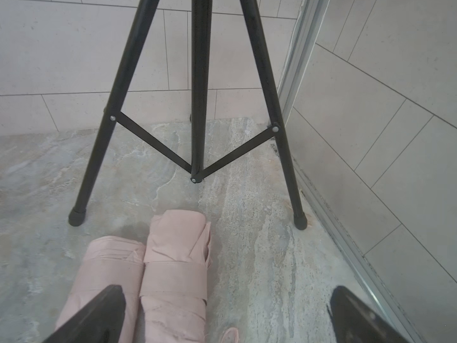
Input: sideways move needed to align with the pink umbrellas at pixel (174,277)? Report lengths in mm.
Output: Probably 54 millimetres to the left.
Input: In gripper-forward terms, how far away is the pink umbrellas at pixel (174,277) from the tips? Report lengths in mm.
Output: About 91 millimetres, forward only.
